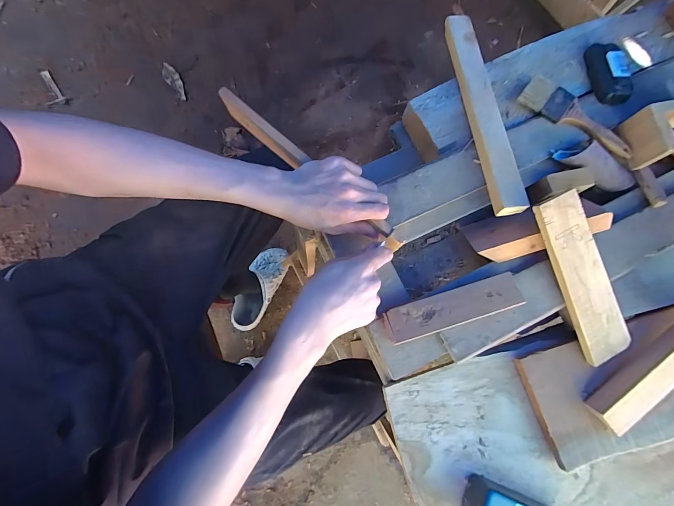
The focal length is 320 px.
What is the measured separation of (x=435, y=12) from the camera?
134.9 cm

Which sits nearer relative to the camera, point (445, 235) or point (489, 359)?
point (489, 359)

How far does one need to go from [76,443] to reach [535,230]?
59.4 centimetres

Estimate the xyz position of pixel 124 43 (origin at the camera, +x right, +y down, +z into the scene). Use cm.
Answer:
(-82.4, -81.5, 125.9)

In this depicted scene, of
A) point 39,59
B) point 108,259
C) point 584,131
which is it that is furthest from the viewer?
point 39,59

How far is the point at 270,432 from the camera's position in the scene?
1.120ft

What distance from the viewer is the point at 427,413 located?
45.5cm

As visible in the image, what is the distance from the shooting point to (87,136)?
331 millimetres

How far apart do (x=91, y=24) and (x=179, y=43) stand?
13.70 inches

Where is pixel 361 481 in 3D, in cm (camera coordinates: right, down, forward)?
(7.6, 70.9, 100.7)

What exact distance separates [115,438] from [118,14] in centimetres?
162.5

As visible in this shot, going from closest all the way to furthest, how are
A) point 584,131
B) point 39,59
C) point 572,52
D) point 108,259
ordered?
point 108,259 → point 584,131 → point 572,52 → point 39,59

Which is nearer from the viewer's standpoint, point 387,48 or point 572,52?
point 572,52

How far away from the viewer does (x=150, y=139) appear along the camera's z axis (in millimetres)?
359

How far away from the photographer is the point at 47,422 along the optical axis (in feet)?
1.04

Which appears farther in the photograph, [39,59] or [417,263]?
[39,59]

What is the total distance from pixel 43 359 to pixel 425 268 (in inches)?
19.29

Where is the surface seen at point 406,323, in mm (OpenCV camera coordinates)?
(90, 92, 423)

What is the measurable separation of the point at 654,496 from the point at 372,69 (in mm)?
1419

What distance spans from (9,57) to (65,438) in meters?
1.63

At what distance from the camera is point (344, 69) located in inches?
51.02

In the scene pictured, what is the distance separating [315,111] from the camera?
126.5 centimetres

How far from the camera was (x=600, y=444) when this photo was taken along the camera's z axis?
17.05 inches
